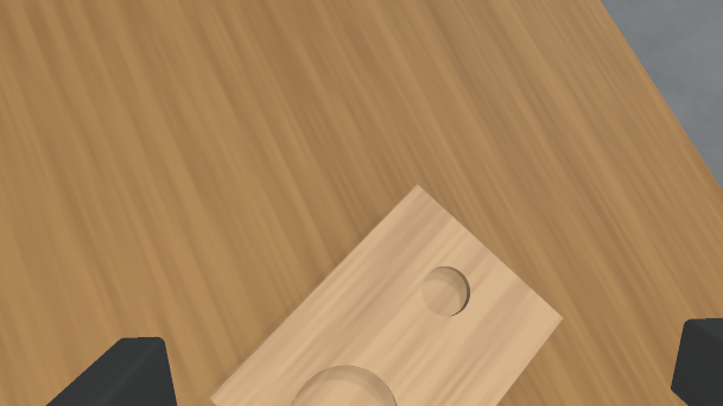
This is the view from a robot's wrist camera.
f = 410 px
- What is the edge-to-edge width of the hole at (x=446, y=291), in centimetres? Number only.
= 1.8
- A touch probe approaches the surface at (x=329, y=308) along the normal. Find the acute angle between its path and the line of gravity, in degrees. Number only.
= 0
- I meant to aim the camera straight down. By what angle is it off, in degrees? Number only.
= 17
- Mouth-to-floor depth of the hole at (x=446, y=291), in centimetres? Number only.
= 0.4
